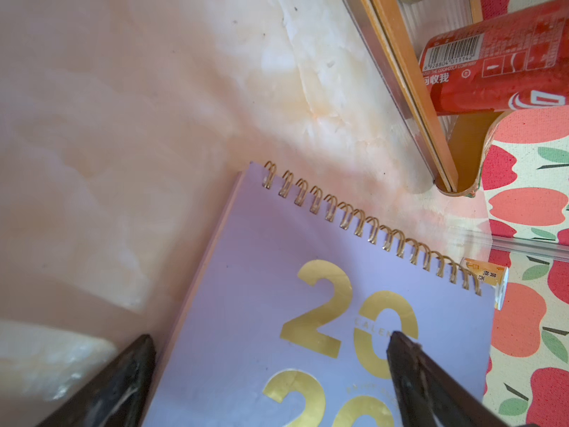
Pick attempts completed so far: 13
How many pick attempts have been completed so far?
13 pick attempts
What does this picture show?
A spiral-bound lilac calendar or notebook with gold digits lies between dark gripper fingers, with a red can in a wooden-edged holder nearby.
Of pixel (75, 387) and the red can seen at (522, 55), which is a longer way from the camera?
The red can seen at (522, 55).
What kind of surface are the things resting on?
A glossy, cream marble-look surface
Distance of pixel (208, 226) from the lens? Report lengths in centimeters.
Approx. 10.6 cm.
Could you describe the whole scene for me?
A pale purple spiral-bound book with large gold numbers sits on a shiny, marble-patterned surface, with two dark gripper tips at the bottom of the view. At the upper right, a red can lies in a holder with wooden edges. Beside it, along the right side, is a pale material printed with red and orange apples and green leaves.
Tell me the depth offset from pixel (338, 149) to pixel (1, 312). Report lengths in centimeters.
Approx. -10.4 cm.
